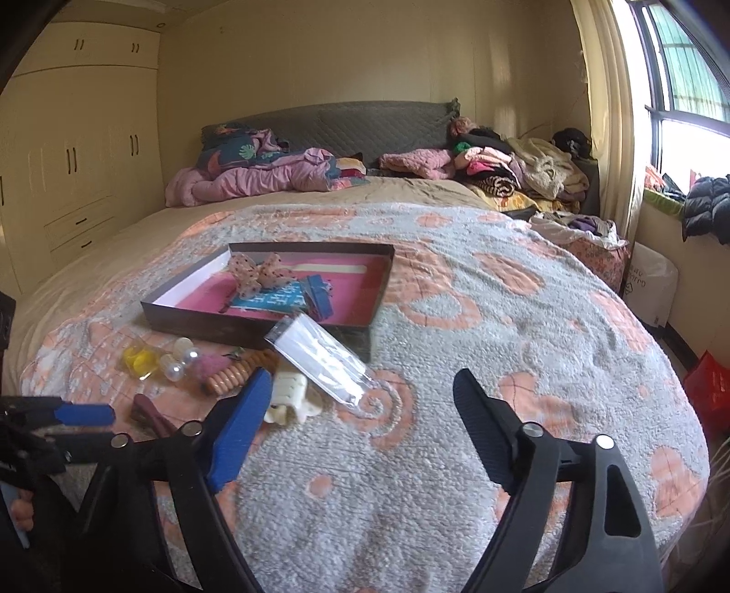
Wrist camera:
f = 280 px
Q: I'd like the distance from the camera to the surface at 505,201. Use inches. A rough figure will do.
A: It's roughly 54 inches from the lens.
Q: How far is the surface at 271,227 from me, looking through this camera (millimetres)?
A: About 675 millimetres.
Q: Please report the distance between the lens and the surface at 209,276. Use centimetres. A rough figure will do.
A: It's about 41 centimetres away.
